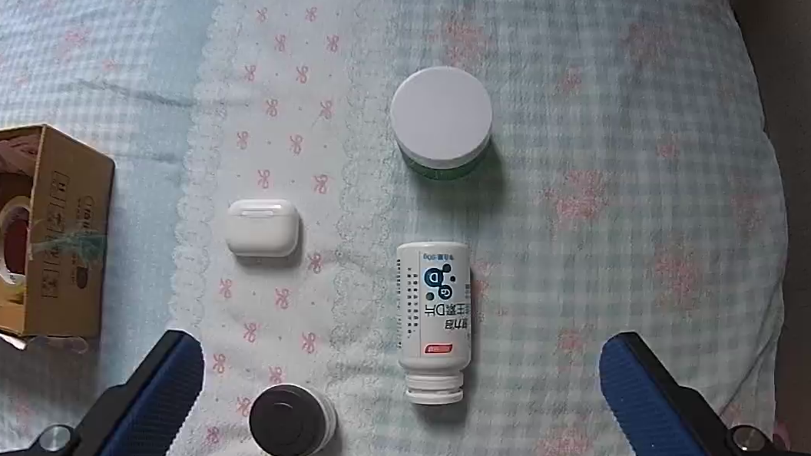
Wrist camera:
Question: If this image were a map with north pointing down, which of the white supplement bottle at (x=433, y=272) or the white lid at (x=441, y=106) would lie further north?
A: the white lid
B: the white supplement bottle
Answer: B

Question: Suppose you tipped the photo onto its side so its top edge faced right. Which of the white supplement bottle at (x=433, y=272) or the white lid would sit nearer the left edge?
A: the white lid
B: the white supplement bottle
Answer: B

